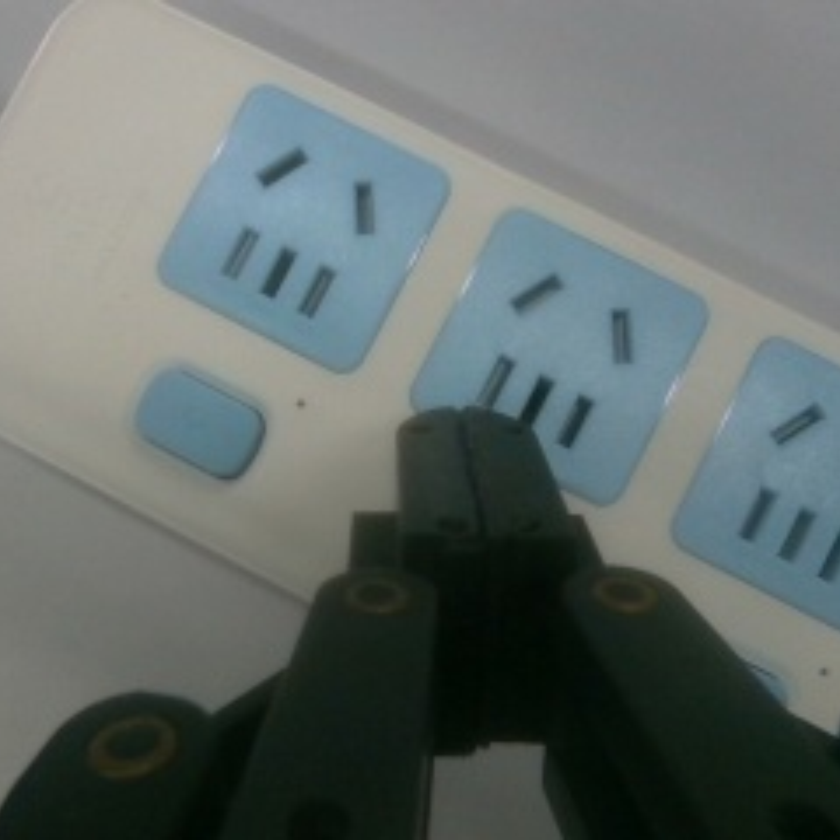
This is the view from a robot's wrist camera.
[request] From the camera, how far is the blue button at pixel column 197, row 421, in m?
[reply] About 0.110 m.
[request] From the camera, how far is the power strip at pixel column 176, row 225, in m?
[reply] About 0.112 m.
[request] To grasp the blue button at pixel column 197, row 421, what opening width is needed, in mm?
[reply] About 12 mm.
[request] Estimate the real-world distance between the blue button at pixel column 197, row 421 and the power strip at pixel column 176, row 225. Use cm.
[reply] About 2.9 cm.
